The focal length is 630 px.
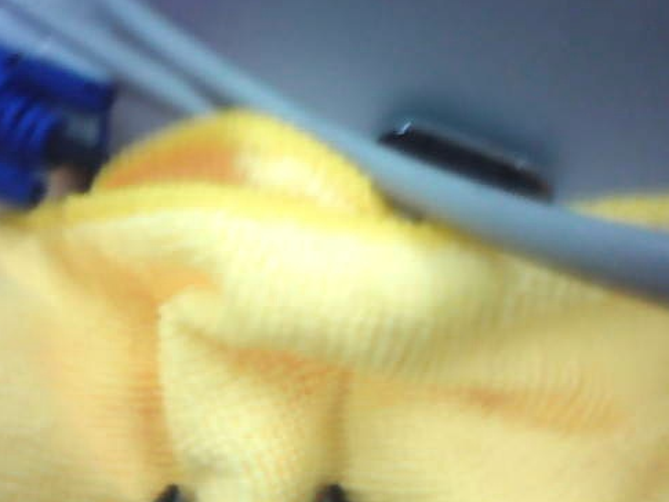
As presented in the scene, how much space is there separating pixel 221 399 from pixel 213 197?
0.093 ft

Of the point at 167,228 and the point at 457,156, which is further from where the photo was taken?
the point at 457,156

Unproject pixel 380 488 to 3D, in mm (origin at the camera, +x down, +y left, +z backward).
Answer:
(35, -7, -94)

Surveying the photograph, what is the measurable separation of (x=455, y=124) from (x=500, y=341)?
0.07 m

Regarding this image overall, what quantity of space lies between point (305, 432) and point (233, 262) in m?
0.03

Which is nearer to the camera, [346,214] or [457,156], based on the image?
[346,214]

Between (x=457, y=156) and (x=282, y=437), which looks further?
(x=457, y=156)

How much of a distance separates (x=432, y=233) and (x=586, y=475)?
0.04 meters

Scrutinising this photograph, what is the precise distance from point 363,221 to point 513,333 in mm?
28

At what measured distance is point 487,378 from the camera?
97 millimetres

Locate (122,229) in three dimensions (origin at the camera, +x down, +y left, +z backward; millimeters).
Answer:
(-3, 31, -90)

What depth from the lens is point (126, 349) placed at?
0.318 ft

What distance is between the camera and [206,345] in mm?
88

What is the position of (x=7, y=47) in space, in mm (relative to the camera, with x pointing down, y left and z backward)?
(-36, 58, -109)

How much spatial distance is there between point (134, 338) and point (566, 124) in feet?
0.32

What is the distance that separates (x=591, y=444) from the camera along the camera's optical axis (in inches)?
3.96

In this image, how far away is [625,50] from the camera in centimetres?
12.0

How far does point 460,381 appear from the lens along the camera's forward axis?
0.10 m

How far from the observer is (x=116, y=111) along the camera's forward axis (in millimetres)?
121

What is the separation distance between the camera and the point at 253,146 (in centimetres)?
9.9

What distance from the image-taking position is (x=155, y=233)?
0.290 ft
